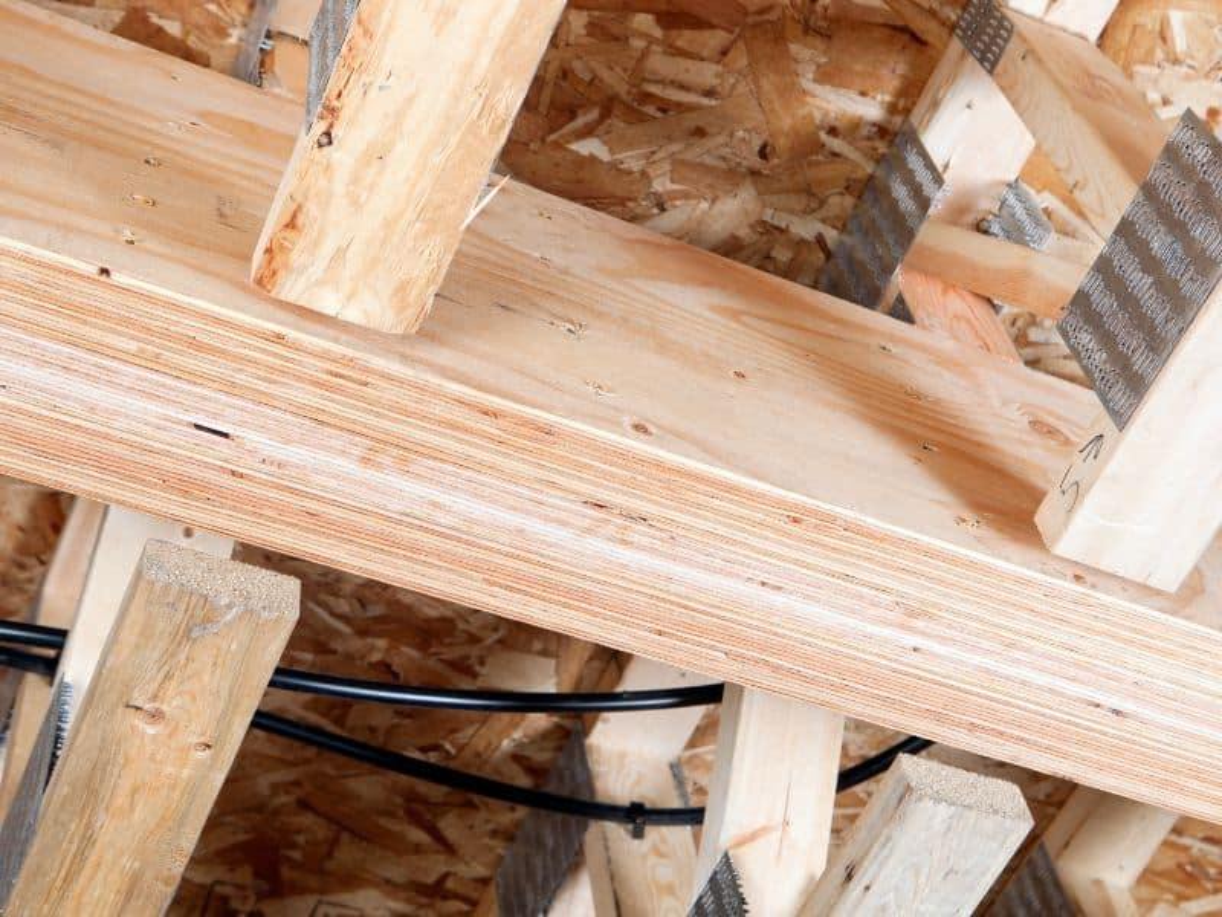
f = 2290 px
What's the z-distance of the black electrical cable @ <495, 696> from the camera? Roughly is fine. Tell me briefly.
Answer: Roughly 1.8 m.
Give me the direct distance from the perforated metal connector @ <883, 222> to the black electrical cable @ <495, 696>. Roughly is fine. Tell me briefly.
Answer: The distance is about 0.5 m.
